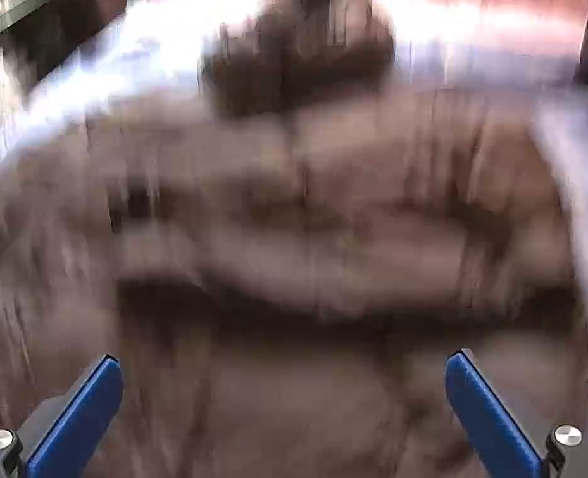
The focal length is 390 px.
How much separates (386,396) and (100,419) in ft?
0.533

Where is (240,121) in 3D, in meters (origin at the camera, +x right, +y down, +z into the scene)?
(-0.062, -0.137, 0.433)

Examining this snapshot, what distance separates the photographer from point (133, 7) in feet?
2.912

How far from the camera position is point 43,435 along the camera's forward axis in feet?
0.219

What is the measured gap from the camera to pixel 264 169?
37.5 cm

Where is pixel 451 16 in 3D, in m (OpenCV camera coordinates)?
(0.318, -0.447, 0.641)

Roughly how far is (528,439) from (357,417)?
147 mm

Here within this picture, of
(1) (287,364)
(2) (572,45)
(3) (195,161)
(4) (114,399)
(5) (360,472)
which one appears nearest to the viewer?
(4) (114,399)

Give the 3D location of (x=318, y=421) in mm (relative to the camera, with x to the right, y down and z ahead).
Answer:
(14, 103, 202)

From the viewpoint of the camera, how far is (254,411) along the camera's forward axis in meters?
0.210

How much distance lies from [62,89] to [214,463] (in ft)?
2.409

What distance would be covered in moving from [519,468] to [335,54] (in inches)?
18.59

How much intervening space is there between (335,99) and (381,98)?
55mm

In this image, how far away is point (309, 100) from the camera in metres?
0.439

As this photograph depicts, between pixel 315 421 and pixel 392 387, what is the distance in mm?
49

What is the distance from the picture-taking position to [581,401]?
175mm

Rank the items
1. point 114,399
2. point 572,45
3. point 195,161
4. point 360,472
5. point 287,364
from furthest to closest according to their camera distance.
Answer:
point 572,45 → point 195,161 → point 287,364 → point 360,472 → point 114,399

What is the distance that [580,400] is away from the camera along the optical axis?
0.176 m

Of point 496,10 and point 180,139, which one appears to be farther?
point 496,10

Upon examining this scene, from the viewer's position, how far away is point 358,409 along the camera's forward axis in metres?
0.204

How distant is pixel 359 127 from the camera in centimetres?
39.9

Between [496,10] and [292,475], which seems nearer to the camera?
[292,475]

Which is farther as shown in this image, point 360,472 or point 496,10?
point 496,10
